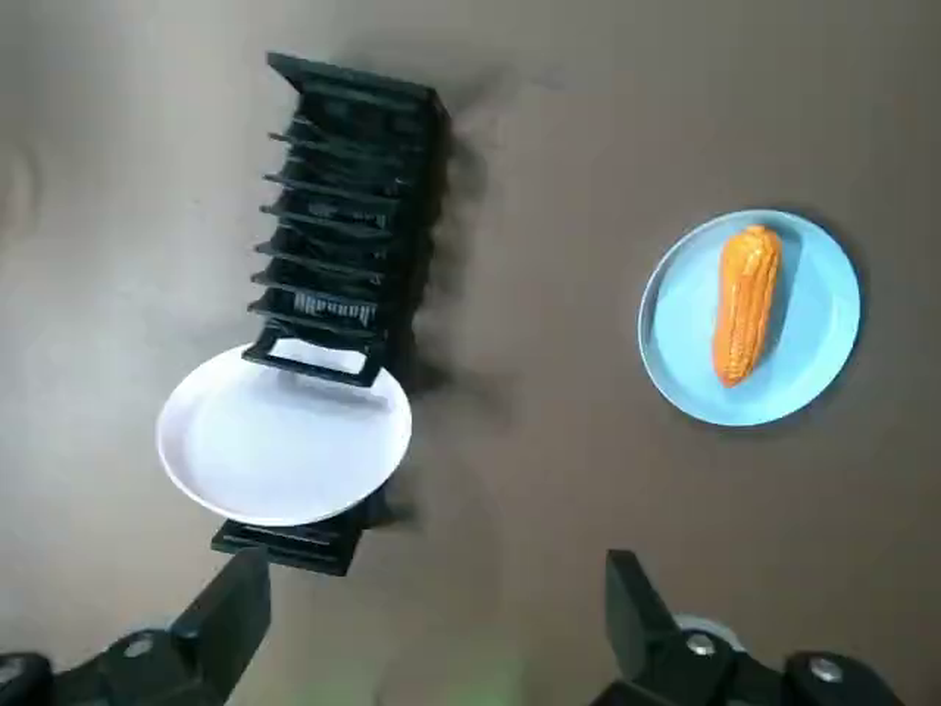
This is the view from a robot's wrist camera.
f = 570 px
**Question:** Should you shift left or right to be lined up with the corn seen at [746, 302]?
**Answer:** Right!

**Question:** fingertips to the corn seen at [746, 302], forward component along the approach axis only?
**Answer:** Around 30.7 centimeters forward.

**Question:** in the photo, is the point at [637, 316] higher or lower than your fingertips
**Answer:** In the photo, the point at [637, 316] appears higher than the fingertips.

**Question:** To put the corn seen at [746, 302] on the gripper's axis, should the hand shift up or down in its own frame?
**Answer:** It's up in the gripper's frame.

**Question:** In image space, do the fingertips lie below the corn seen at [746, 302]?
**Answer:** Yes.

